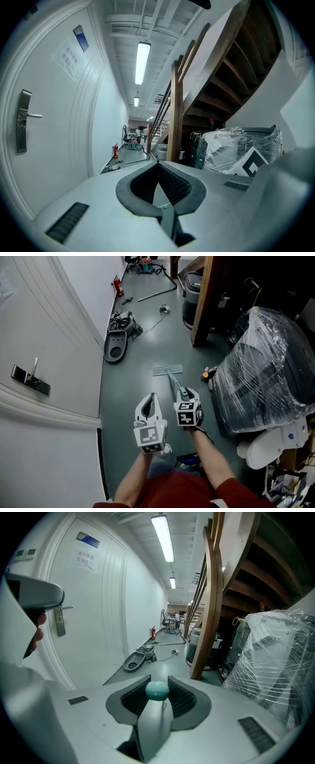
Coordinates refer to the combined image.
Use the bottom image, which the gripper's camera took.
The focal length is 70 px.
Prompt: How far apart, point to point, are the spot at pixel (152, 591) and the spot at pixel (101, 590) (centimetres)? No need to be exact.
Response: Looks like 227cm.

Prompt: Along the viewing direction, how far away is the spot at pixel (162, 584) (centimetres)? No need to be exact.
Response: The camera is 371cm from the spot at pixel (162, 584).

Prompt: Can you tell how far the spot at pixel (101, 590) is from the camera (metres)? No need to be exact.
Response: Somewhere near 0.76m.

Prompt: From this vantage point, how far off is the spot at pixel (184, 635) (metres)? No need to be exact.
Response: It's about 3.51m away.

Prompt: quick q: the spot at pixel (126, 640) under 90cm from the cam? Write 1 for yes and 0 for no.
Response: 0

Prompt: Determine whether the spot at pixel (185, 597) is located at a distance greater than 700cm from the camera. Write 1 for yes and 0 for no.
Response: 0

